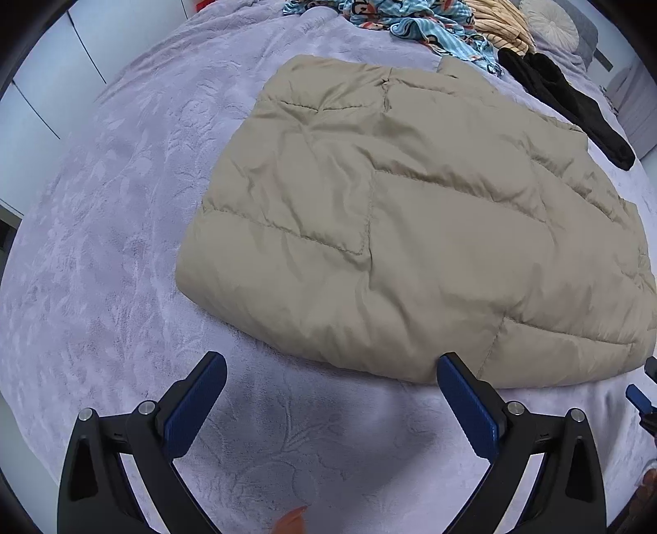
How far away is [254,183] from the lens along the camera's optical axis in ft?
0.488

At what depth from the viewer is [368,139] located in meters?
0.144

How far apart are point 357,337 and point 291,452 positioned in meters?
0.096

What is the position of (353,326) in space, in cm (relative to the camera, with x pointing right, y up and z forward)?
(1.1, -2.2, 11.7)

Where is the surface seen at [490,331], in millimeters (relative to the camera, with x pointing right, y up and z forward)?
(79, -26, 106)

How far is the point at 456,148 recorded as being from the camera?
0.414 feet

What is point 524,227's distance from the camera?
0.379ft

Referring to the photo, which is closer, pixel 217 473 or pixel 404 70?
pixel 217 473

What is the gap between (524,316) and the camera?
4.08 inches

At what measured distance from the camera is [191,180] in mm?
185

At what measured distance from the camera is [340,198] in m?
0.134

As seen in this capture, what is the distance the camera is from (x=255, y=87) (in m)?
0.228

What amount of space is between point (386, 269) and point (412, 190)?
0.162ft

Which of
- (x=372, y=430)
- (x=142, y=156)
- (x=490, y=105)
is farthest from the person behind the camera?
(x=142, y=156)

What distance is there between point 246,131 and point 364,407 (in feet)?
0.698

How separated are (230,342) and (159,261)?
3.68 inches

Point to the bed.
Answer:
(102,205)

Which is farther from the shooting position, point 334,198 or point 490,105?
point 490,105

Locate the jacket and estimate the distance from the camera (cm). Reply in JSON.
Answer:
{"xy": [410, 214], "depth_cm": 12.2}
